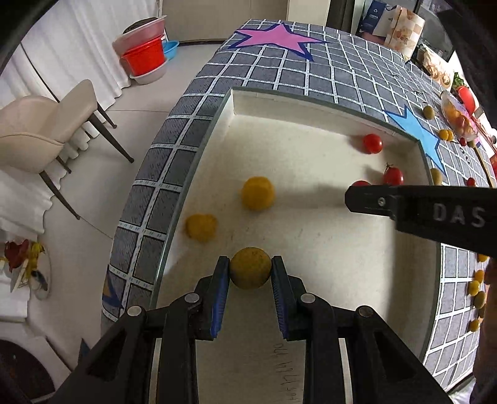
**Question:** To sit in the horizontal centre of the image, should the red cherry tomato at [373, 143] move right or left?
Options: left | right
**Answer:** left

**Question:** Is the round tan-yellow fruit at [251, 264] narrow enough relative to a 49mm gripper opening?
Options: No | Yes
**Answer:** Yes

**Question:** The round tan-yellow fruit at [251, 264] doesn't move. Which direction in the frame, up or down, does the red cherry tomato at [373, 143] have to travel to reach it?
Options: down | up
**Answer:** down

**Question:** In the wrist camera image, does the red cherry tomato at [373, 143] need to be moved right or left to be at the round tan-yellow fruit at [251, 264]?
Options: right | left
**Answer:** left

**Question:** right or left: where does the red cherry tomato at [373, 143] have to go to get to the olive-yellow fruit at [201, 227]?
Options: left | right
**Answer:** left

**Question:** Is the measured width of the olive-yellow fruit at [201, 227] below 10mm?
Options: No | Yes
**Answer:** No

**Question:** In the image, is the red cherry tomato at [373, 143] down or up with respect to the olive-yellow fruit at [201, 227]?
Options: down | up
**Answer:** up

